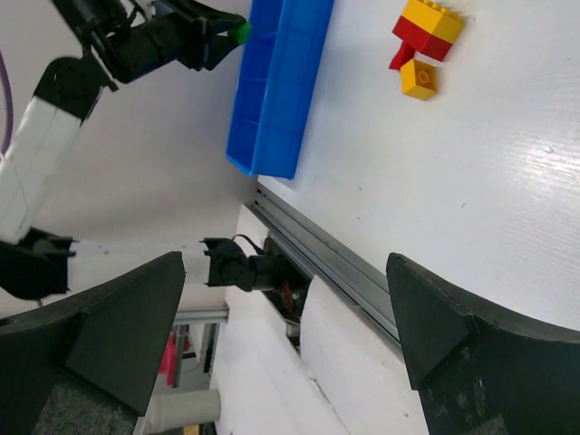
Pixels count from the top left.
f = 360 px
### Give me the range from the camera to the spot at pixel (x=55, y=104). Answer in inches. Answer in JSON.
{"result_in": 16.4}

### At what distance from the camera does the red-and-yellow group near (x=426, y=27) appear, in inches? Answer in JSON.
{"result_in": 13.8}

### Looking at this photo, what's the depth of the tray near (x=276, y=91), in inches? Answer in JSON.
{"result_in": 23.2}

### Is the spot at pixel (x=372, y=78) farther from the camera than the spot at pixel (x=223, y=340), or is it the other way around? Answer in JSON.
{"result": "spot at pixel (x=223, y=340)"}

